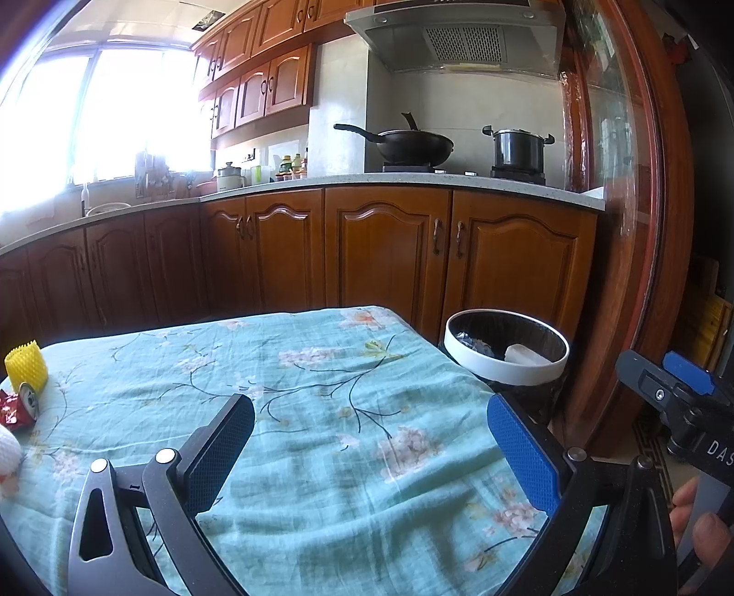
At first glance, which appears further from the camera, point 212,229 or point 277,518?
point 212,229

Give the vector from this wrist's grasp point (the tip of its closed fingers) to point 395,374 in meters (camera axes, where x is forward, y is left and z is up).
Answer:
(0.228, -0.034, -0.048)

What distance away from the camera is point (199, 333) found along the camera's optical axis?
0.44 m

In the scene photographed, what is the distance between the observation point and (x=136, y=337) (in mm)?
403

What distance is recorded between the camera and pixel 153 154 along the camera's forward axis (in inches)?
48.70

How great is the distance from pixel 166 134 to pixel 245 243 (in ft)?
3.91

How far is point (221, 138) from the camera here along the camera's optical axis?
60.65 inches

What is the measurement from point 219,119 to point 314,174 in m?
0.94

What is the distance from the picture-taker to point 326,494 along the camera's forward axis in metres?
0.19

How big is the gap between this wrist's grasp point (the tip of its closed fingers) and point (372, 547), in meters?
0.13

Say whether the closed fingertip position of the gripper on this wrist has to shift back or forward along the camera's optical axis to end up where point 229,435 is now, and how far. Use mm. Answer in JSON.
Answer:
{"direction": "back", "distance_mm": 50}

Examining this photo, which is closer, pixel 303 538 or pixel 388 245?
pixel 303 538

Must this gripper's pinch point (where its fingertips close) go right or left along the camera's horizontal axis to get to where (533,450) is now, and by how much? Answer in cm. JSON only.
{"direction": "right", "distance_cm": 5.1}

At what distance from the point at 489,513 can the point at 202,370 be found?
375 mm

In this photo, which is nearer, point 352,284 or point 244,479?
point 244,479

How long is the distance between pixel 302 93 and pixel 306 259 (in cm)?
95.1

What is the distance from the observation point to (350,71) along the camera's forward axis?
1.09 meters

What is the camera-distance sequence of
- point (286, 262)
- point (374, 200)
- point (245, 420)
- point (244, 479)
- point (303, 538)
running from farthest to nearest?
1. point (286, 262)
2. point (374, 200)
3. point (244, 479)
4. point (303, 538)
5. point (245, 420)

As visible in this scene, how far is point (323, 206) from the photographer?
103.4 centimetres

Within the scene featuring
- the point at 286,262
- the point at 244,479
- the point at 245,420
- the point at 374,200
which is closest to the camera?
the point at 245,420

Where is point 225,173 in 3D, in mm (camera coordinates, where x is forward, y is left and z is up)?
(1457, 872, 829)

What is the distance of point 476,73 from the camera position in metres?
1.13

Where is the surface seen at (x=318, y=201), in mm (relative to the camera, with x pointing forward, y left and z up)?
(1038, 193, 409)

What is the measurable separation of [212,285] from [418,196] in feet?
4.22

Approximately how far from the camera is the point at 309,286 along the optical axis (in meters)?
1.18

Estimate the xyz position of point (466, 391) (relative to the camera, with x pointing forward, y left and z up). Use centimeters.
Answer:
(31.6, -11.5, -9.7)

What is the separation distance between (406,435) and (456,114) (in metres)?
1.64
